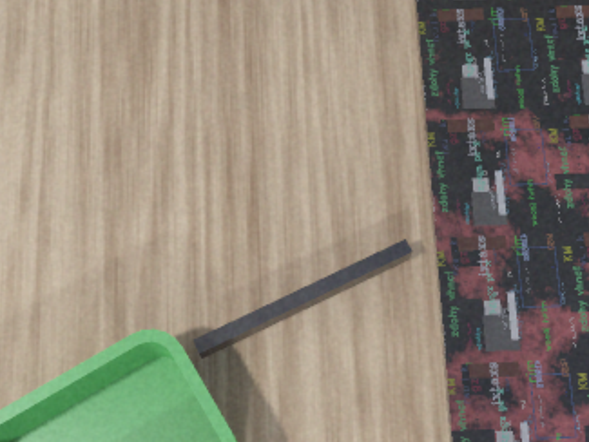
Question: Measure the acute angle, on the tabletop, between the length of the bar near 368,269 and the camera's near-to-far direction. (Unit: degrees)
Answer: 63 degrees

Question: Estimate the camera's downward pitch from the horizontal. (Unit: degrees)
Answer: 72 degrees

